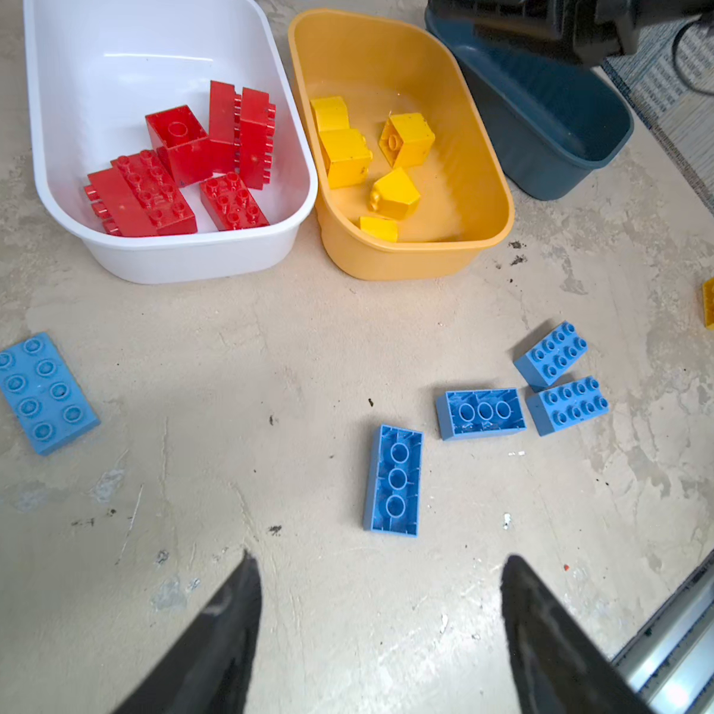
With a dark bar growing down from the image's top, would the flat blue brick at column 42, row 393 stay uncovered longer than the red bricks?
Yes.

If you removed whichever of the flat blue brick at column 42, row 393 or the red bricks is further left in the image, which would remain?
The red bricks.

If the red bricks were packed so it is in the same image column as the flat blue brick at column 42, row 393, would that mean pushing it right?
No.

